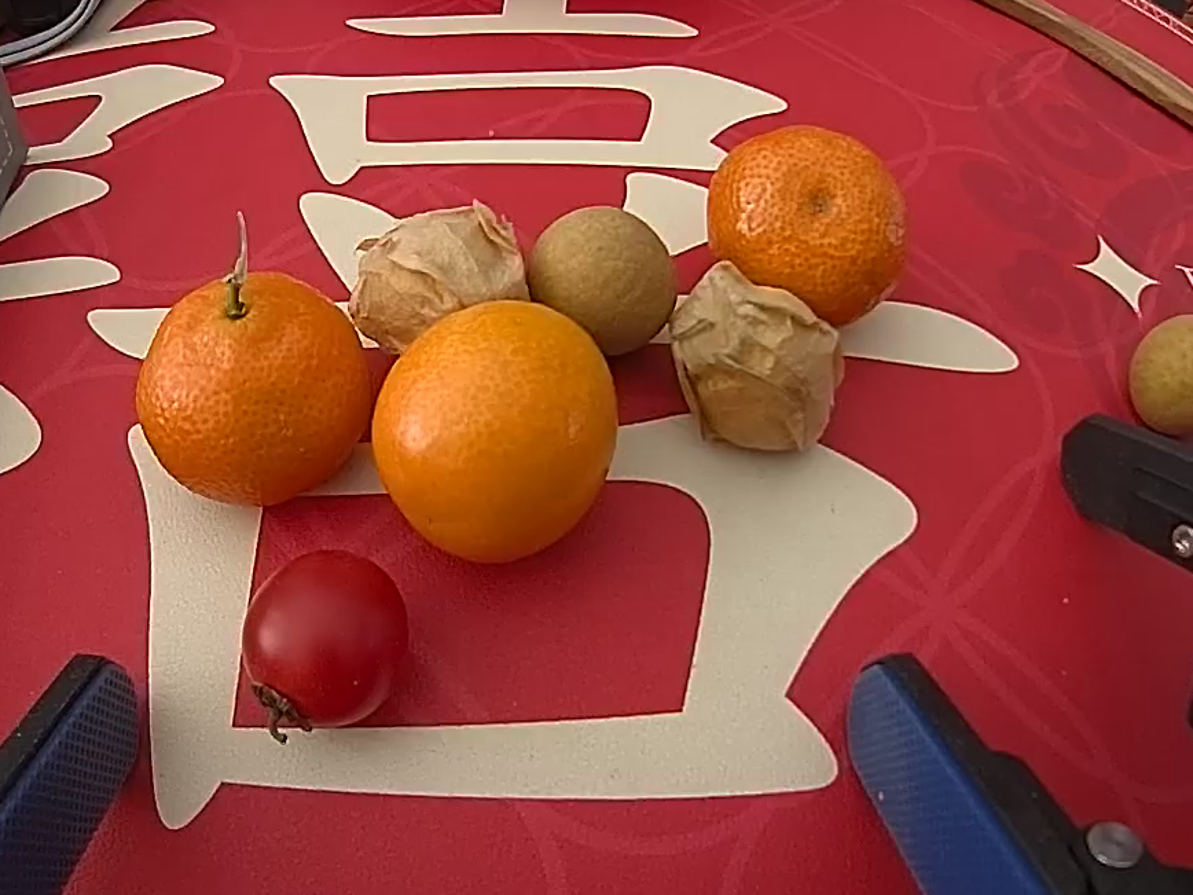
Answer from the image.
Query: Measuring how far the tangerine at (808, 224) is from the cherry tomato at (323, 639), with the tape's end hooked on the cherry tomato at (323, 639), which way does the tape run across the photo: left or right?
Result: Right
Query: To push the tangerine at (808, 224) away from the cherry tomato at (323, 639), should I put my hand on the left or right side of the tangerine at (808, 224), as seen from the camera?
Result: Left
Query: If the photo is trimmed a little at a time from the top, which of the brown round fruit at (602, 282) or the cherry tomato at (323, 639) gets cut off first?
Result: The brown round fruit
